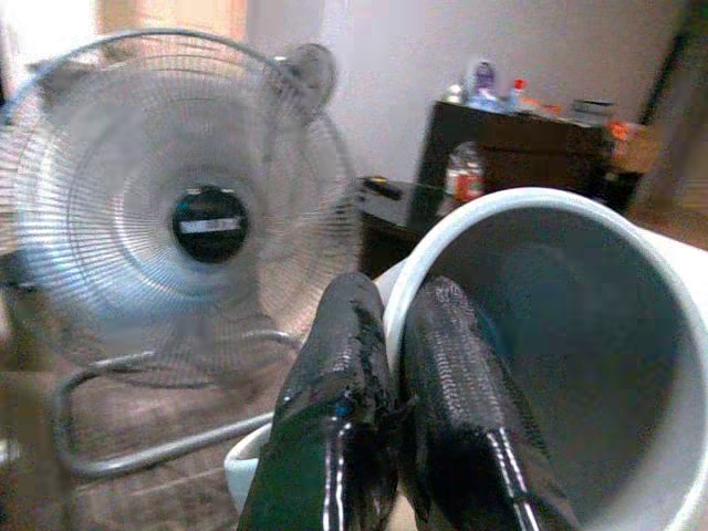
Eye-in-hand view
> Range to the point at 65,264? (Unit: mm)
445 millimetres
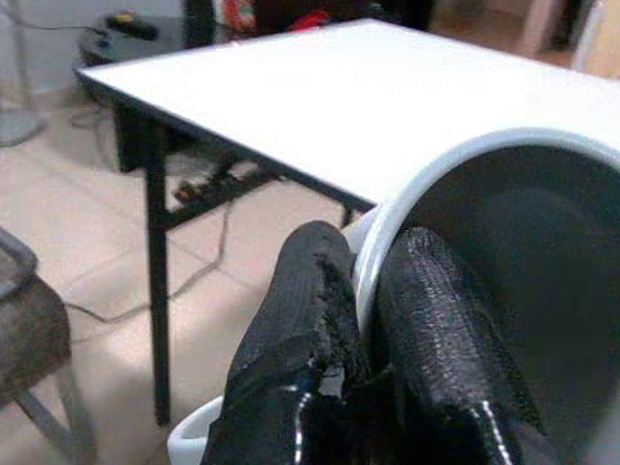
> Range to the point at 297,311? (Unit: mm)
66 millimetres
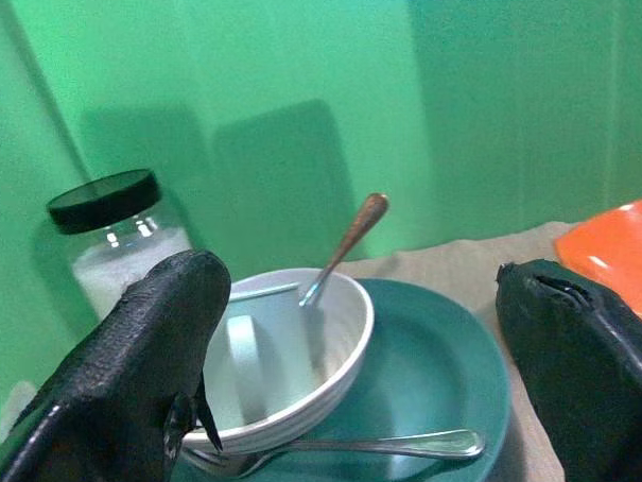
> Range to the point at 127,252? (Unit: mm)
370 millimetres
